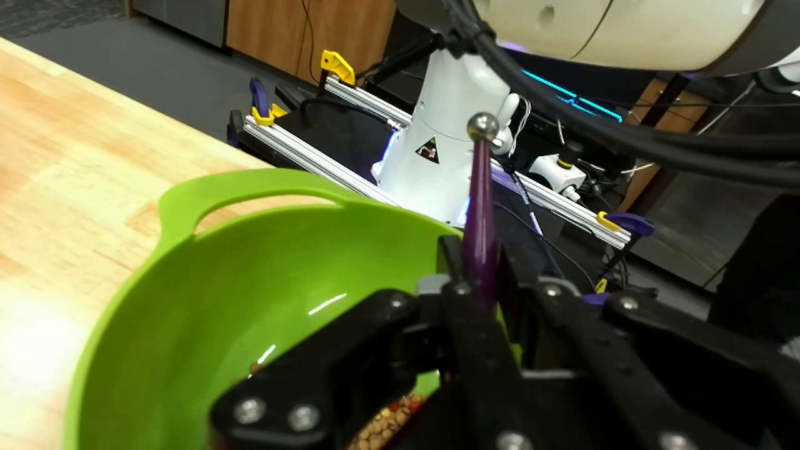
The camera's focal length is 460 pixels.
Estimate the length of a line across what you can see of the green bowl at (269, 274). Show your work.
Actual size ≈ 14.7 cm
Opposite edges: (66, 412), (354, 193)
Apparent size = √((354 − 66)² + (412 − 193)²) = 362 px
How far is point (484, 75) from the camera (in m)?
0.553
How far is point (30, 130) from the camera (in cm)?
32.7
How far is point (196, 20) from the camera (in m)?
2.649
